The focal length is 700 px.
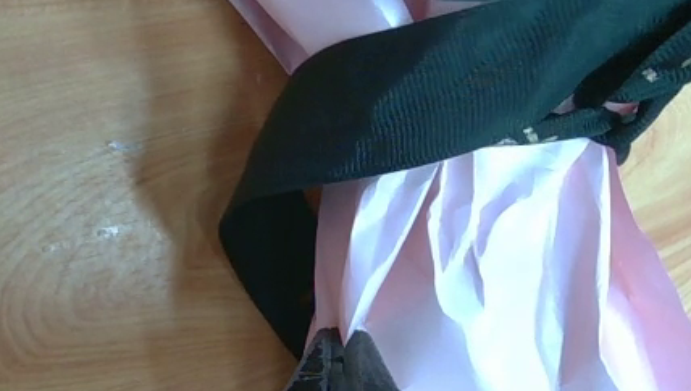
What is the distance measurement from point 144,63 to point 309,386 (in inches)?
3.39

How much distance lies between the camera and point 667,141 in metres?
0.287

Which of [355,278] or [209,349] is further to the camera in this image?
[209,349]

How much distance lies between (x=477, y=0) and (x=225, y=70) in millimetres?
65

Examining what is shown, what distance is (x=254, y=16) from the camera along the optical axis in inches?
6.70

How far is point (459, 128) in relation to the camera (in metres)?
0.128

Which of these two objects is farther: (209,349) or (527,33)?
(209,349)

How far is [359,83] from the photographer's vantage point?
0.132 meters

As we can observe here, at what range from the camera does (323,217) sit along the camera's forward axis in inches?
5.71

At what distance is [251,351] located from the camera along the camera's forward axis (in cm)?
17.1

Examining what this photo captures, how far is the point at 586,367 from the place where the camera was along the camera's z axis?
5.92 inches

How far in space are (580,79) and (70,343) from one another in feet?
0.382

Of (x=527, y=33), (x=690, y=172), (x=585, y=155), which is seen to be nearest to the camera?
(x=527, y=33)

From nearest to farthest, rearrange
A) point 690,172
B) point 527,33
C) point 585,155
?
point 527,33
point 585,155
point 690,172

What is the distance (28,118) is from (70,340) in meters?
0.046

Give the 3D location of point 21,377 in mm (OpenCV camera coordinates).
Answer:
(-66, 37, 139)

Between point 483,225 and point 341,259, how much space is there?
0.101 ft

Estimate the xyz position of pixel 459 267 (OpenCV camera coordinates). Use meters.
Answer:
(0.023, 0.015, 0.141)

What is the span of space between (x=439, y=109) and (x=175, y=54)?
0.066 m

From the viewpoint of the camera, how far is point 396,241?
138 millimetres

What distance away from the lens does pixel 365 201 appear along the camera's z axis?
0.450 feet

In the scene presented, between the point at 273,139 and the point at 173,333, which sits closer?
the point at 273,139

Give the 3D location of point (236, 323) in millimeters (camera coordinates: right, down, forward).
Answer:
(-27, 31, 168)
